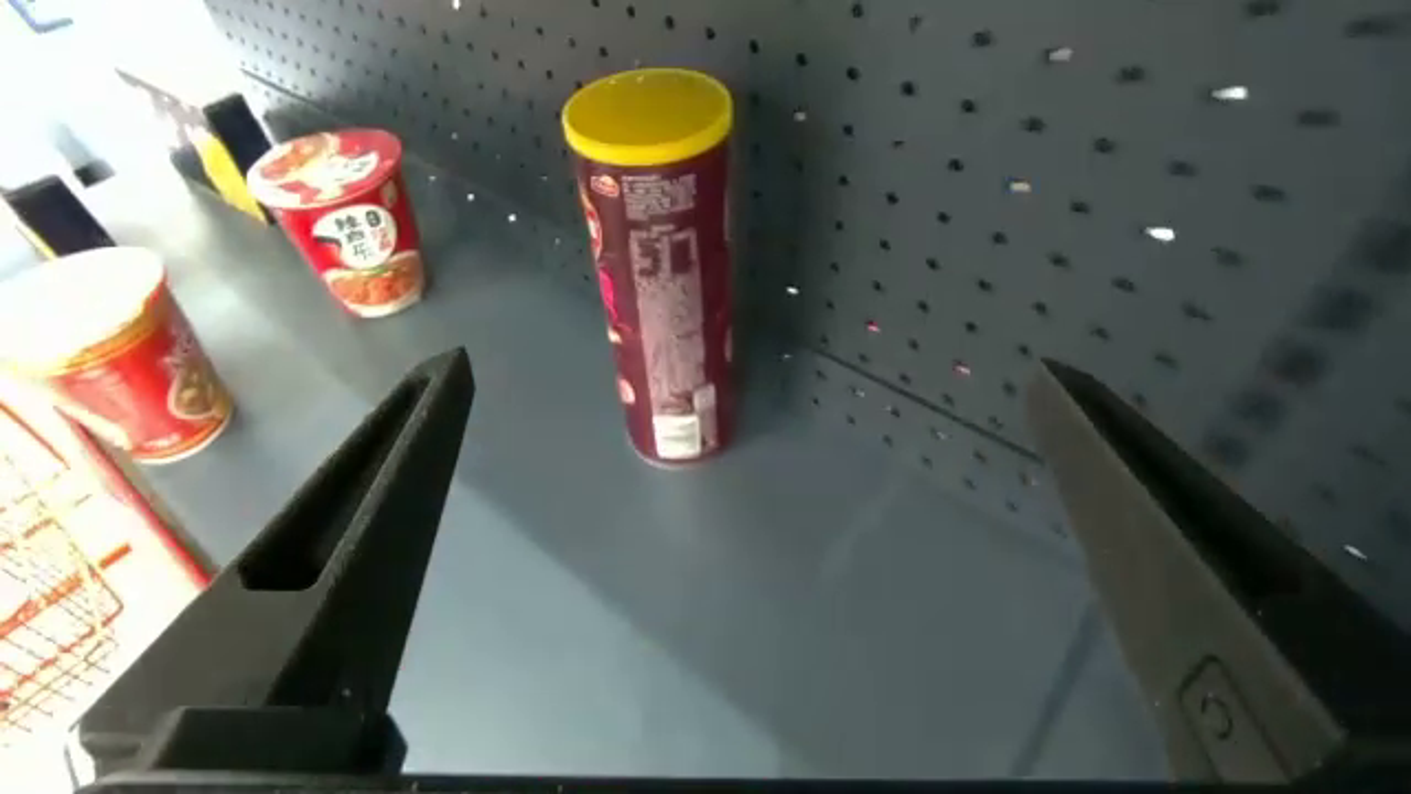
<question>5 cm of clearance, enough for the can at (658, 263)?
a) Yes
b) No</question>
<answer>b</answer>
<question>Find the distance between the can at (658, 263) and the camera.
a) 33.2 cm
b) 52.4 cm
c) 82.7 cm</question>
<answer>a</answer>
